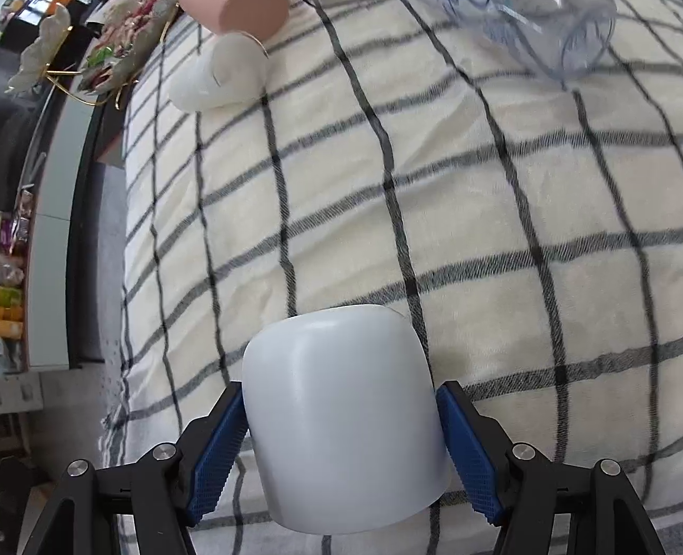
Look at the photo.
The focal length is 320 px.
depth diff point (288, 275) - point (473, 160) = 3.3cm.
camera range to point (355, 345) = 9.0cm.
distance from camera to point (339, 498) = 7.5cm.
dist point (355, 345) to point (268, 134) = 15.4cm.
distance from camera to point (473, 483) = 7.0cm.
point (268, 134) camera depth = 18.7cm.
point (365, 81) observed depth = 16.4cm.
